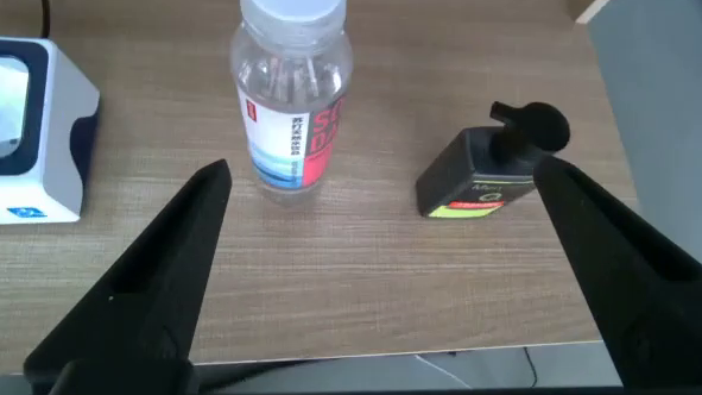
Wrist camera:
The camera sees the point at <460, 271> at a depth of 12.9 inches.
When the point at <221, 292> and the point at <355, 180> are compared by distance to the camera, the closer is the point at <221, 292>.
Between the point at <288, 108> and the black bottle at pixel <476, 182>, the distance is 5.2 inches.
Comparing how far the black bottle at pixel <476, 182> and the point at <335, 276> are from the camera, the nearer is the black bottle at pixel <476, 182>.
